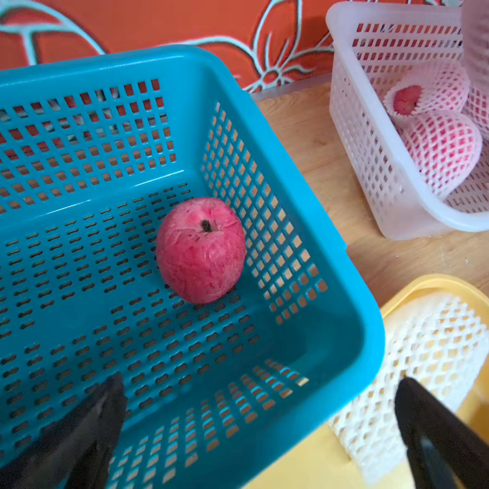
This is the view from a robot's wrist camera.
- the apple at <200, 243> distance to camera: 0.186 m.
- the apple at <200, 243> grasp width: 0.068 m.
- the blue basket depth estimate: 0.223 m.
